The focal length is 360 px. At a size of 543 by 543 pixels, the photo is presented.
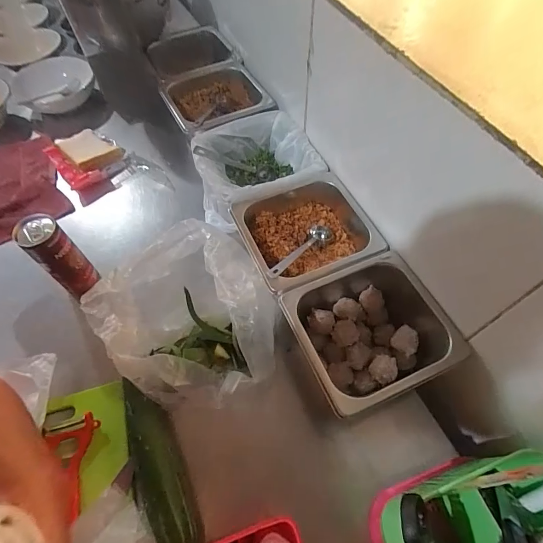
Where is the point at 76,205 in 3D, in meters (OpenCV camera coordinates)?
(-0.367, -0.123, 0.672)

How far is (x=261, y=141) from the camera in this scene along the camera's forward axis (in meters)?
0.618

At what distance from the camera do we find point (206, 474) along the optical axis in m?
0.530

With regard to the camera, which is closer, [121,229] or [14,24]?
[121,229]

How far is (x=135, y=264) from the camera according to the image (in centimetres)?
45.8

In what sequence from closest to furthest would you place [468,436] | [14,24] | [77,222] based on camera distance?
[468,436] < [77,222] < [14,24]

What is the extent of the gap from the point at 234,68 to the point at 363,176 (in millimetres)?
368

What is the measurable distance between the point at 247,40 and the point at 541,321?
77.1cm

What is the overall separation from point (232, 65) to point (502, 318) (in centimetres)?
64.5

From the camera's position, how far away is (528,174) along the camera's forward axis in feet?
0.885

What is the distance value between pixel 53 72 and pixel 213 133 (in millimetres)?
494

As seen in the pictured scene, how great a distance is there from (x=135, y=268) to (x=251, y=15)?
58.0 centimetres

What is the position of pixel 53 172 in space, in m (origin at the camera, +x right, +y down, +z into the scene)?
(-0.419, -0.190, 0.687)

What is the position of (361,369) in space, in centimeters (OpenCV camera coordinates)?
(11.6, 12.6, 46.2)

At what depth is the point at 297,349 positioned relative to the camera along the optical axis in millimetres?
533

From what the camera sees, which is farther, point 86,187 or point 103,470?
point 86,187

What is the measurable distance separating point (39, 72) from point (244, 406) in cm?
84.9

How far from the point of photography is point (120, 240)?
0.664m

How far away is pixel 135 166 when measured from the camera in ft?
2.263

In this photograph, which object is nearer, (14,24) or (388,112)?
(388,112)

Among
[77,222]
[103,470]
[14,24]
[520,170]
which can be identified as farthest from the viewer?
[14,24]

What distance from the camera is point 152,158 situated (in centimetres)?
69.8

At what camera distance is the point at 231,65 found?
700mm
